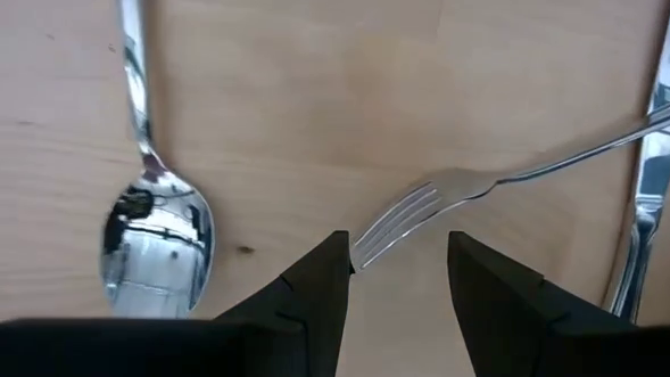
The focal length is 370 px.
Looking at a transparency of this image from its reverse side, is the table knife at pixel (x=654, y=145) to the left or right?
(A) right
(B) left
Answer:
B
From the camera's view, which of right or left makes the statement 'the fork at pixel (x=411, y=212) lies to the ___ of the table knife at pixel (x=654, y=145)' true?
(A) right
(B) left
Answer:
B
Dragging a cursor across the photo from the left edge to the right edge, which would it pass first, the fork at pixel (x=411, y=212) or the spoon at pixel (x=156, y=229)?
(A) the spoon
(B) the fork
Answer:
A
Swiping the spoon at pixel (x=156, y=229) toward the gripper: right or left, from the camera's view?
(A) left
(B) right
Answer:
B
